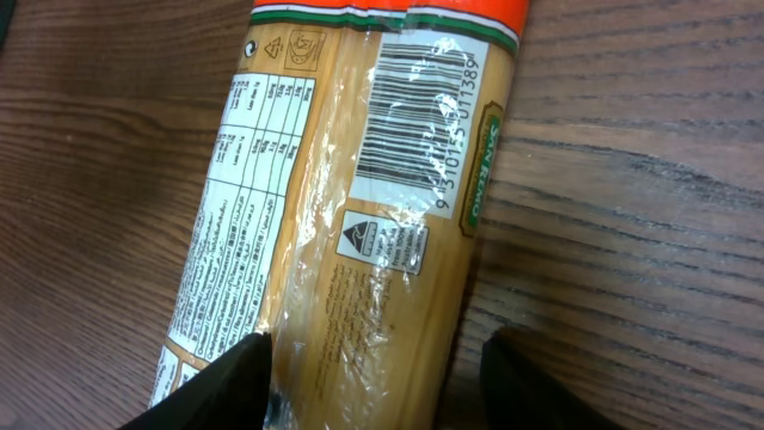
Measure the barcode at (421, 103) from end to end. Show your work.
True span: about 3.9 cm
Endpoints: (403, 194), (435, 39)
Span in the image = sqrt((435 - 403)^2 + (194 - 39)^2) = 158 px
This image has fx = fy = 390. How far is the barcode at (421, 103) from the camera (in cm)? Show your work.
Depth = focal length * true span / span in the image = 390 * 3.9 / 158 = 9.6 cm
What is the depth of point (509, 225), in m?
0.11
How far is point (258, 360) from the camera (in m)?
0.09
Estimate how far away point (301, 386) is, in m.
0.09
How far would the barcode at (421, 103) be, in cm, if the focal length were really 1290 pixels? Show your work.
Depth = focal length * true span / span in the image = 1290 * 3.9 / 158 = 31.8 cm
